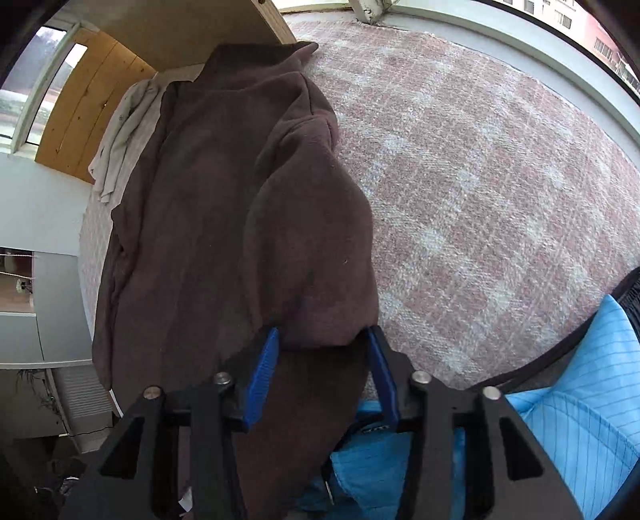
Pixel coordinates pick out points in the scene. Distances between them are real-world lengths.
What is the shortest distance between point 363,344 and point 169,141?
0.896 feet

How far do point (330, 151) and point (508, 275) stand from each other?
0.363 ft

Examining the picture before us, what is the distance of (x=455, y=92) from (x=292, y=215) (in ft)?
0.433

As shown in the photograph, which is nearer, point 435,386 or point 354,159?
point 435,386

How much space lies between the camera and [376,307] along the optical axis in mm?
119

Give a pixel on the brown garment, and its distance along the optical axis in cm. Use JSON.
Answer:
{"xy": [207, 201], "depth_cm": 17.3}

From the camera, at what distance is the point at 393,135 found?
128 millimetres

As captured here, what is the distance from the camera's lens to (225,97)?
0.178 meters

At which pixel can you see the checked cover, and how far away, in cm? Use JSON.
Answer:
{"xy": [481, 159], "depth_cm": 10.5}

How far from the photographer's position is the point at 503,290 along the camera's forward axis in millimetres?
97

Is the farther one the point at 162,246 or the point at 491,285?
the point at 162,246

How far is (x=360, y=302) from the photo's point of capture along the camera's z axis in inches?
4.45

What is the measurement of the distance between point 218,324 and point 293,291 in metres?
0.079

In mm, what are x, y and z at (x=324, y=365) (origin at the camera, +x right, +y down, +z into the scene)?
(2, 51, 120)

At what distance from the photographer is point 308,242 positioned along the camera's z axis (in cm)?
11.6

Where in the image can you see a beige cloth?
[125,132]

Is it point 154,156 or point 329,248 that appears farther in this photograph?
point 154,156

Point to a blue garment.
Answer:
(579, 380)

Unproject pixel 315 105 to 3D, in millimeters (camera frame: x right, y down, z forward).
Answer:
(-4, -107, 140)

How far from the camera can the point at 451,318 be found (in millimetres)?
108

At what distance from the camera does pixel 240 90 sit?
17.0 cm
